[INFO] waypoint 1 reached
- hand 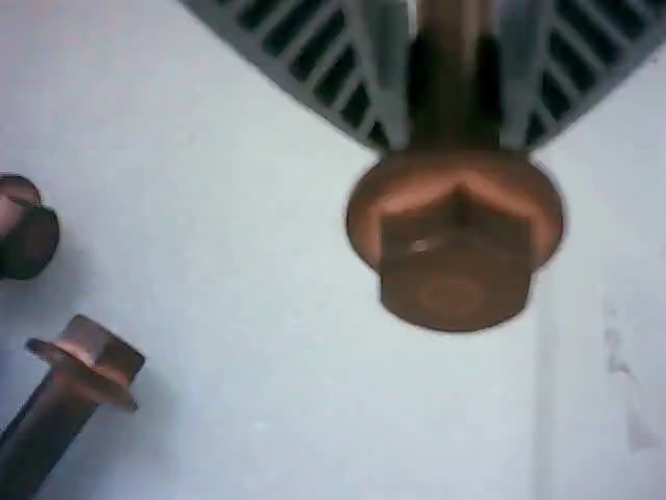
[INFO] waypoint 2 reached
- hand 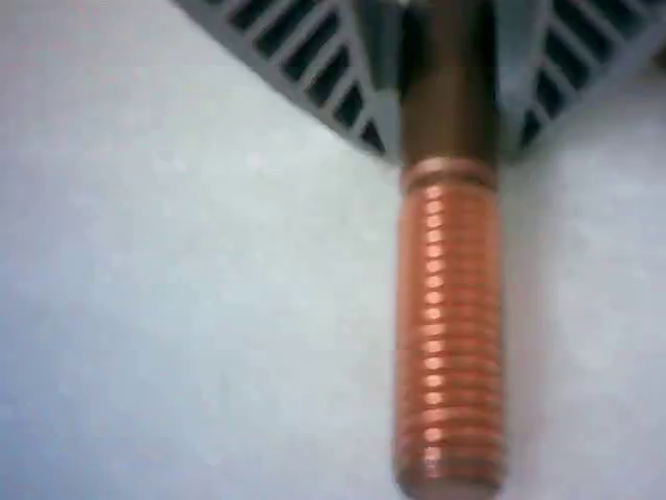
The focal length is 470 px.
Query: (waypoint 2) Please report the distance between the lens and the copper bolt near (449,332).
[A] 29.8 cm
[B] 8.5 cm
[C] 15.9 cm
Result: [B]
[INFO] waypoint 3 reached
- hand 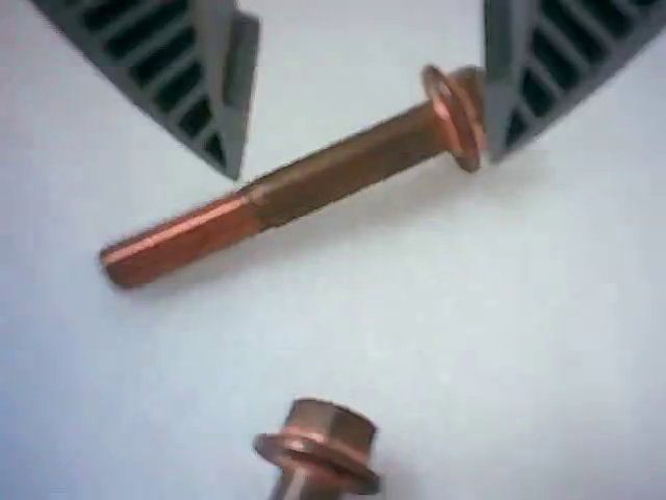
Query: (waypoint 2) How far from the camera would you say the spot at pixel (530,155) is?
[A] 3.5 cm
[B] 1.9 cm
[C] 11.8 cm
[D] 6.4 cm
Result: [C]
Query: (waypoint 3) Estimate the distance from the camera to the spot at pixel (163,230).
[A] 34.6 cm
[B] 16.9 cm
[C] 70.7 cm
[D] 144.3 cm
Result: [B]
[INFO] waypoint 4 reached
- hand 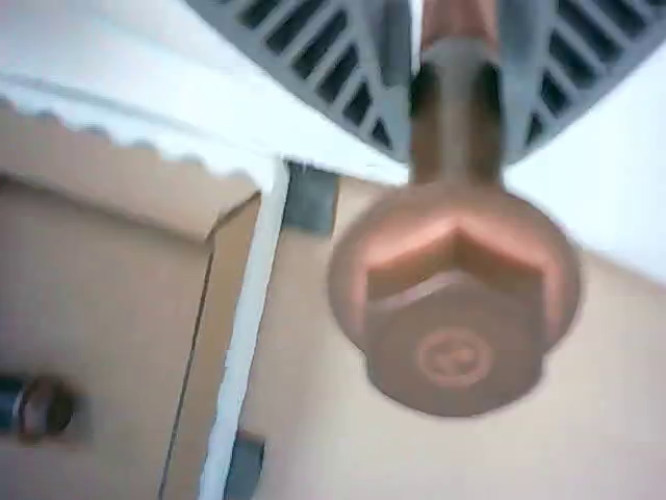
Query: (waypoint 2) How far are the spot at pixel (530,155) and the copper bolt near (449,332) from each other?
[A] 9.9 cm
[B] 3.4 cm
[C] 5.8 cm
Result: [C]
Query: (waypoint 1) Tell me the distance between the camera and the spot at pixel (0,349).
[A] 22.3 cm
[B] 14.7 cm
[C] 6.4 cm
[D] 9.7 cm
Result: [A]
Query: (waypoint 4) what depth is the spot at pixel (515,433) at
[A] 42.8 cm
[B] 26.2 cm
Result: [B]
